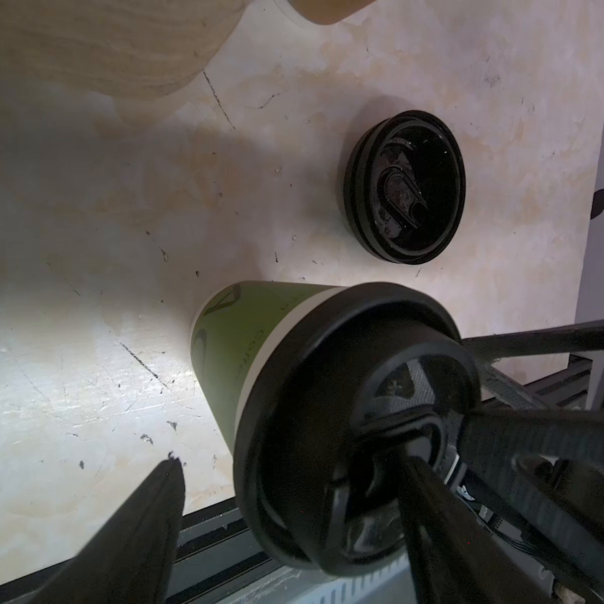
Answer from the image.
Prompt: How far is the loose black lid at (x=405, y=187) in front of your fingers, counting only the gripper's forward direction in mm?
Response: 179 mm.

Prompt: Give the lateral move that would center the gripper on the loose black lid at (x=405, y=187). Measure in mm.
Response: 84 mm right.

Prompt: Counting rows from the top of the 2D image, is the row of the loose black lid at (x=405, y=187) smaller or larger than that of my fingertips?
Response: Smaller.

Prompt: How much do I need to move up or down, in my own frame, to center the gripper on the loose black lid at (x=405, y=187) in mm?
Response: 41 mm up.

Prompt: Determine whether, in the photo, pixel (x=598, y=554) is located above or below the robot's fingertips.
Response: Below.

